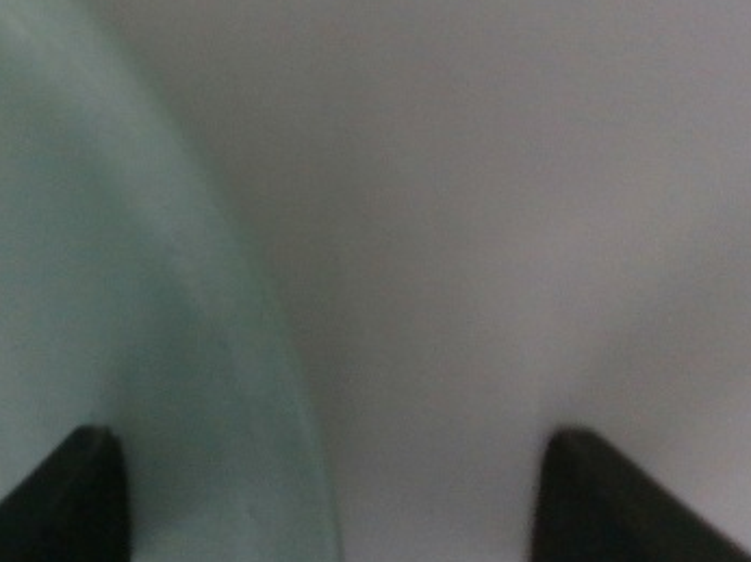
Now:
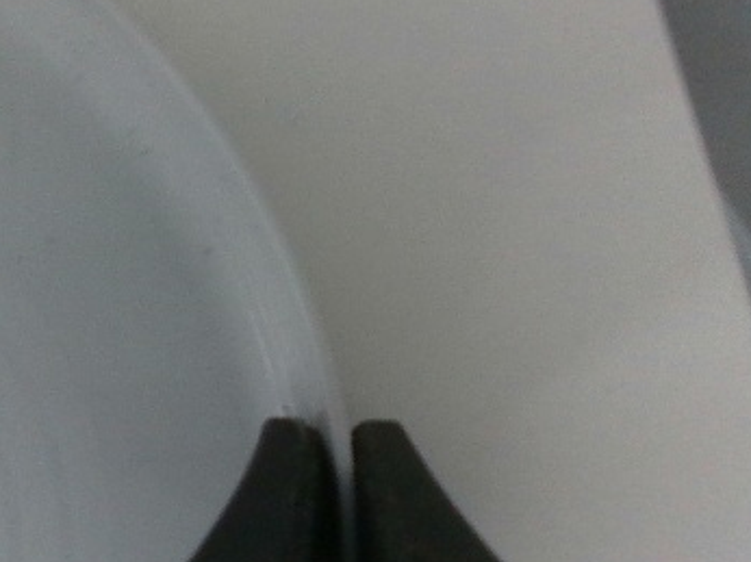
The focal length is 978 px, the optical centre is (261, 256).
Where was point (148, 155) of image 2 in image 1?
out of view
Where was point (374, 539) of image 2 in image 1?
on the gripper
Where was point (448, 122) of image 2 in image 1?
out of view
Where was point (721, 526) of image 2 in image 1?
out of view
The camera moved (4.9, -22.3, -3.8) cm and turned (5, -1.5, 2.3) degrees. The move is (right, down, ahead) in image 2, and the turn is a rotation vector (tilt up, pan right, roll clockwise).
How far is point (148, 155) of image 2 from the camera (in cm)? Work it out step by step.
Match in image 1: out of view, so can't triangulate
Depth by eye ≈ 12.9 cm
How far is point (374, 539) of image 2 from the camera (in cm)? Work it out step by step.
Match in image 1: it moves with the camera, so can't triangulate
Depth by eye ≈ 9.4 cm
